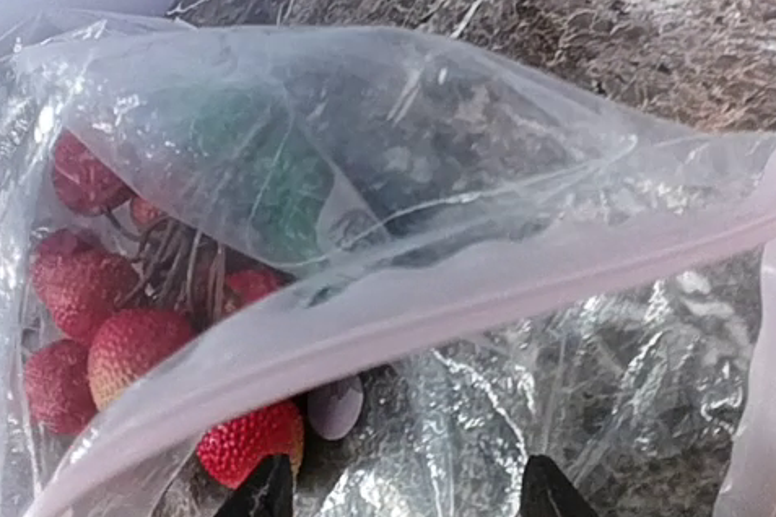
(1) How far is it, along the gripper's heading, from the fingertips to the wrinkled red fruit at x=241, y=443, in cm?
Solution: approximately 4.5 cm
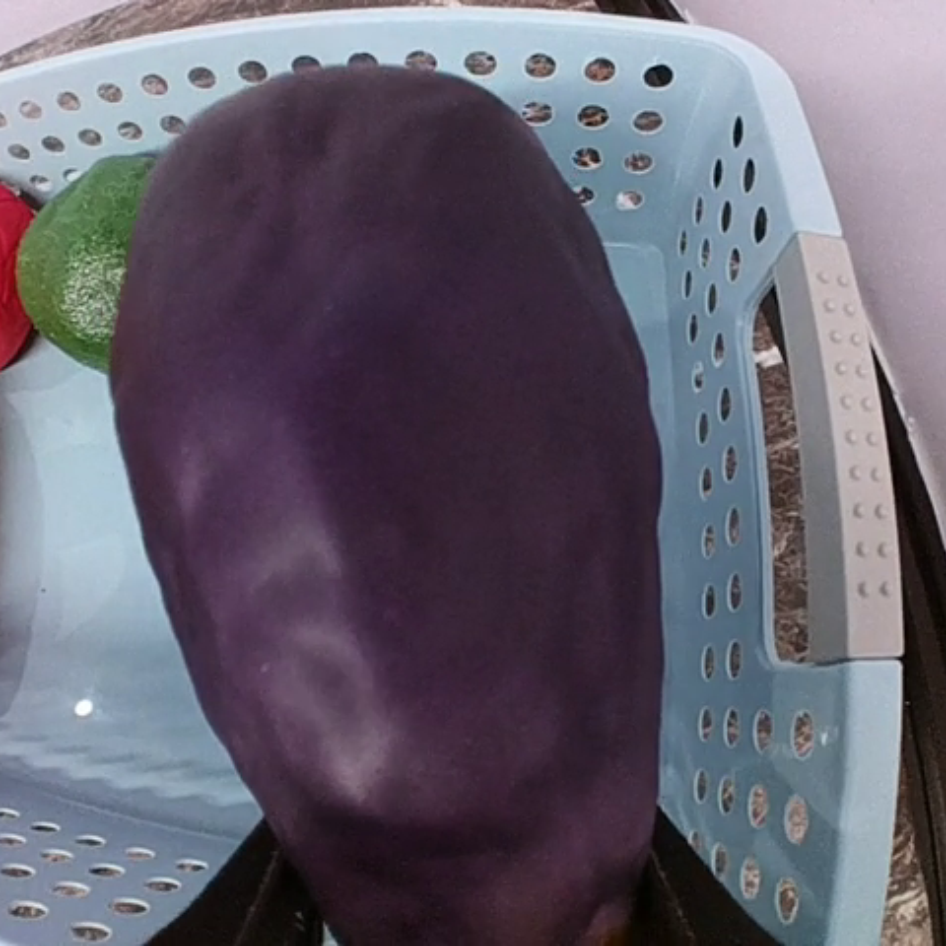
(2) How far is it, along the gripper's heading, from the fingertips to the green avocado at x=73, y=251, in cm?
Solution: approximately 9.4 cm
